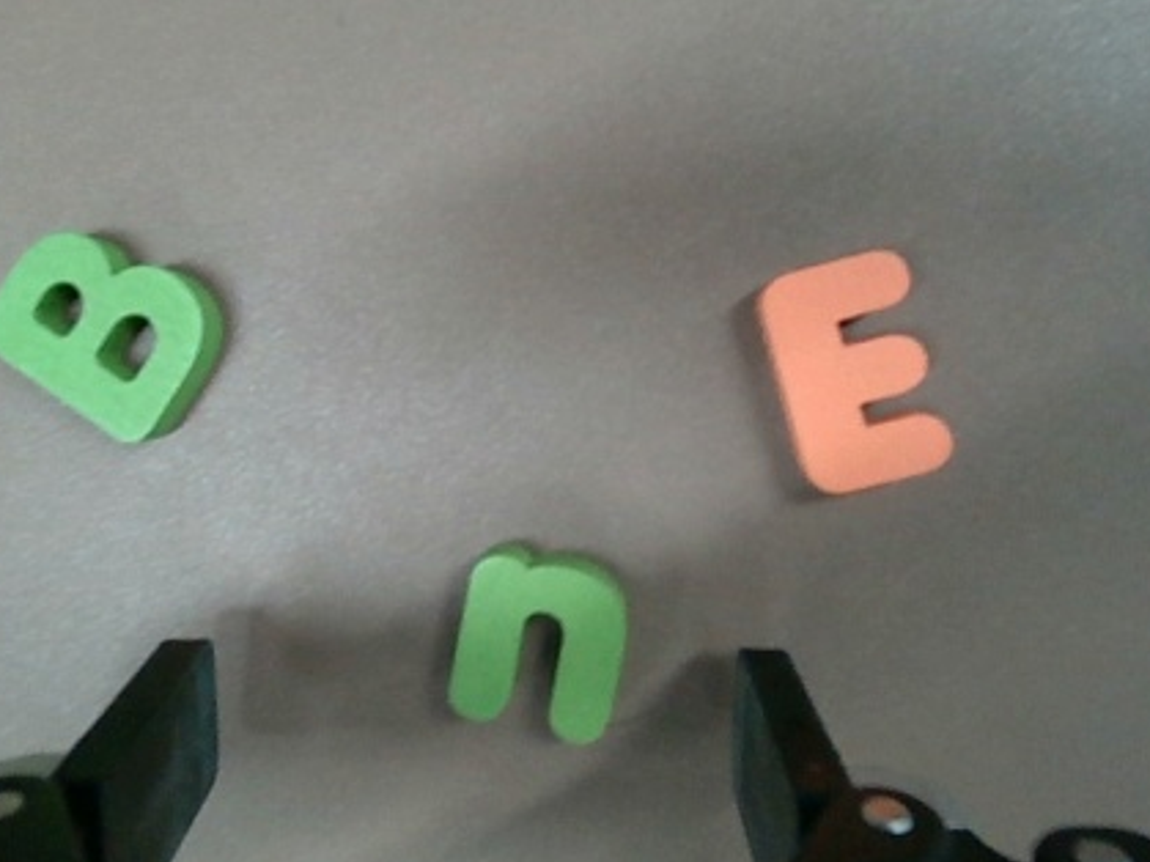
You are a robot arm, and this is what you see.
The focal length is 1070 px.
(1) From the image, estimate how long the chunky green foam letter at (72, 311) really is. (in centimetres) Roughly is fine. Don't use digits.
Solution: Three centimetres.
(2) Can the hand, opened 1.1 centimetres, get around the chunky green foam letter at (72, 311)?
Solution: No.
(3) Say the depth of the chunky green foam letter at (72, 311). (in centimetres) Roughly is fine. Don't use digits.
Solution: Sixteen centimetres.
